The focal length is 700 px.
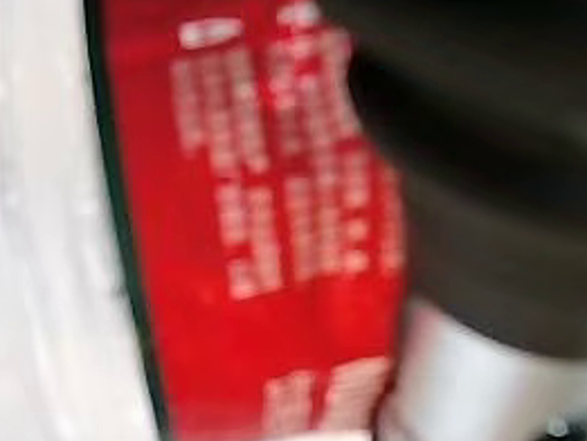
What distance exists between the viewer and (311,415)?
90mm

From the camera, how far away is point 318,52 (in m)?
0.080

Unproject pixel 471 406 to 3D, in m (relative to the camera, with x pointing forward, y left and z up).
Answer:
(0.082, -0.020, -0.021)

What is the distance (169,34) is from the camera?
8.0 centimetres

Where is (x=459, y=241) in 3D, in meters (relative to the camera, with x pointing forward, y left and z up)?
(0.067, -0.015, -0.002)

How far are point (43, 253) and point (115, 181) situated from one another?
1.1cm

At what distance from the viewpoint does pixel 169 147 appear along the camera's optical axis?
0.078 meters

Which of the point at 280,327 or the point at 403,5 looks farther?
the point at 280,327

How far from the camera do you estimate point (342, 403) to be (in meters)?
0.090

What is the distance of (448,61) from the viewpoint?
59mm

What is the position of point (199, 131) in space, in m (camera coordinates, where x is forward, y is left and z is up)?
(0.078, 0.011, 0.010)

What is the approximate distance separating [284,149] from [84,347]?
0.104ft

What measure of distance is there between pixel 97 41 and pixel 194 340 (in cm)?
3.5

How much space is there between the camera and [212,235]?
0.078m

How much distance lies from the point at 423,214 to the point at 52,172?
3.9 centimetres

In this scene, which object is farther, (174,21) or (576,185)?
(174,21)

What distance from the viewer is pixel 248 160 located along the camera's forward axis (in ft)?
0.258

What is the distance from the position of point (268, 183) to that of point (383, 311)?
0.067 feet

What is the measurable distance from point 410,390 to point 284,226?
26mm

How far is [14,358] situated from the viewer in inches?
2.98
